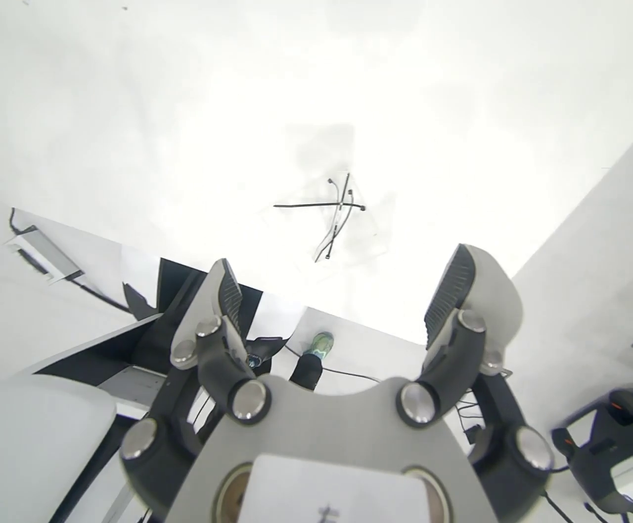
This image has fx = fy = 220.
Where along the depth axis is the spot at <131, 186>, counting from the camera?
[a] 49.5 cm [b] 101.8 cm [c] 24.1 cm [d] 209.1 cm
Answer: c
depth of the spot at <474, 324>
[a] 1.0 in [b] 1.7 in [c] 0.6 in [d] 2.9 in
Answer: d
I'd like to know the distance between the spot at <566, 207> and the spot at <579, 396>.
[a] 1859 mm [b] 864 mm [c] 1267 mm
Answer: a
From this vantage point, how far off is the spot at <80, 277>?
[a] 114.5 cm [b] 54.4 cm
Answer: a
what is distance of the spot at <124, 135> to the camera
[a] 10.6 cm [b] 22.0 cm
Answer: b
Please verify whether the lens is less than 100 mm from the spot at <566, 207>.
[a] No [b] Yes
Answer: a
